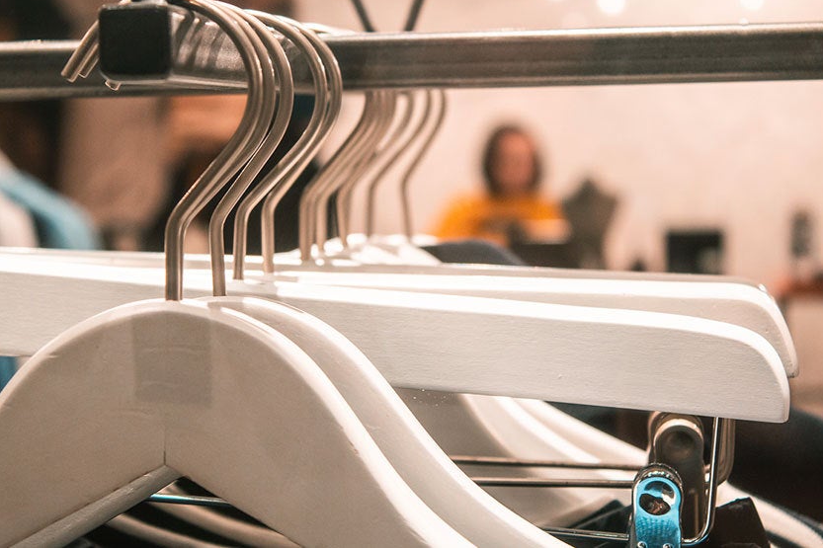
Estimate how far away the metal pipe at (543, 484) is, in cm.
44.0
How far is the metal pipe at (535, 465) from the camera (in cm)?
48.7
